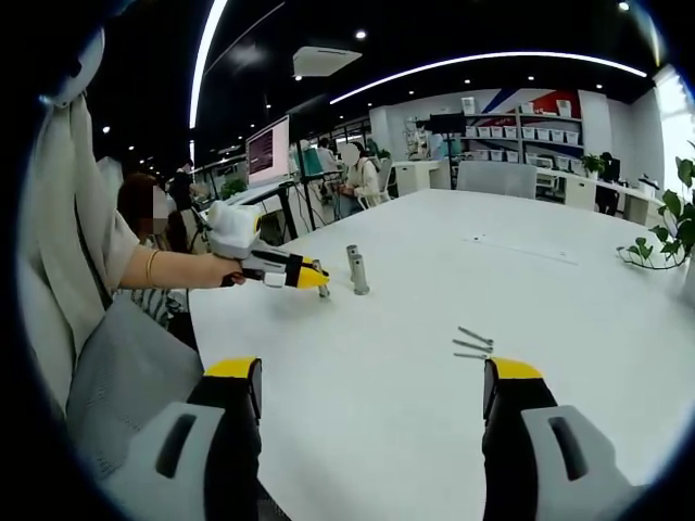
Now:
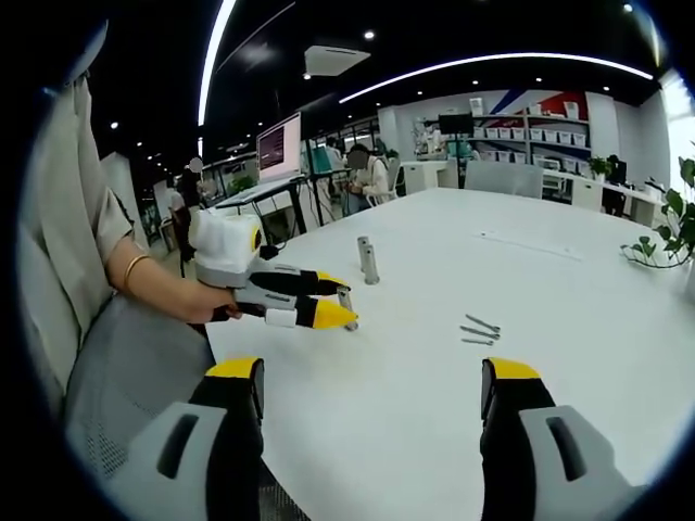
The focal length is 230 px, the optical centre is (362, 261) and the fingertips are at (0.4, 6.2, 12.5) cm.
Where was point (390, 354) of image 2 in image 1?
[381, 367]
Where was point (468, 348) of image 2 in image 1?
[461, 362]
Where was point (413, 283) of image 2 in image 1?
[404, 293]
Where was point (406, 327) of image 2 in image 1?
[397, 339]
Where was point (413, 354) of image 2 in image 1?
[404, 368]
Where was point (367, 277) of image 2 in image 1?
[356, 287]
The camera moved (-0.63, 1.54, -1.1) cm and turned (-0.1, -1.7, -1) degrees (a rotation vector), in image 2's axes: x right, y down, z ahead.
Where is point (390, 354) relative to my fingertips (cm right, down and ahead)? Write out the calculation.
Same point in image 1: (381, 367)
Lens distortion: too large to triangulate
Estimated depth ≈ 24.2 cm
Right of the camera ≈ 3.1 cm
Down from the camera ≈ 10.5 cm
From the fingertips = (right, down, depth) − fingertips = (3.1, 10.5, 24.2) − (0.4, 6.2, 12.5) = (2.7, 4.3, 11.7) cm
Between the fingers? no
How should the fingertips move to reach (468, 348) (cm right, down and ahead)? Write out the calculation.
Same point in image 1: (461, 362)
Lens distortion: too large to triangulate
Estimated depth ≈ 22.5 cm
Right of the camera ≈ 12.0 cm
Down from the camera ≈ 9.8 cm
From the fingertips = (right, down, depth) − fingertips = (12.0, 9.8, 22.5) − (0.4, 6.2, 12.5) = (11.6, 3.6, 10.0) cm
Between the fingers? no
